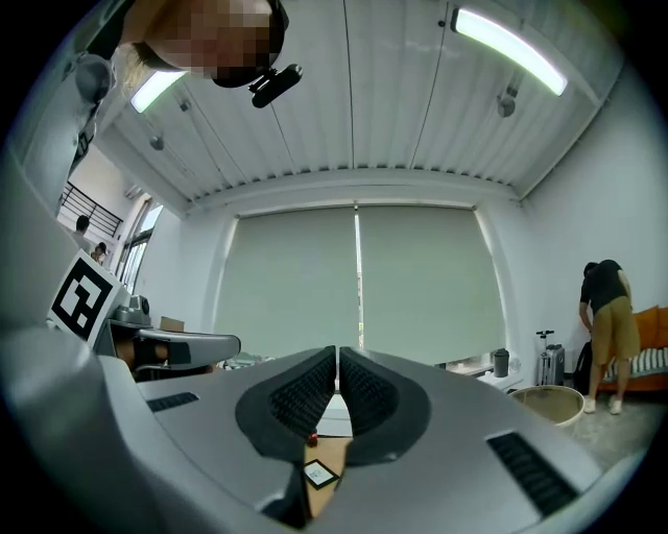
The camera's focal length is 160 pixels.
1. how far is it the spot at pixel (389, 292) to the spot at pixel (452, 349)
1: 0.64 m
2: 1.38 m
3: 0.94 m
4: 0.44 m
3
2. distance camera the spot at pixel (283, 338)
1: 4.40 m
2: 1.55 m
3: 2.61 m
2
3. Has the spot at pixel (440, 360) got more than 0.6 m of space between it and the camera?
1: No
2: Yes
2
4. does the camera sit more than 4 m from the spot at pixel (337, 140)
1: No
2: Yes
1
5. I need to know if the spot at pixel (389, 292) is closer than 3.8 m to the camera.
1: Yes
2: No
1
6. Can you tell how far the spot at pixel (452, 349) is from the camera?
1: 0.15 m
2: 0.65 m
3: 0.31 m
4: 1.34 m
4
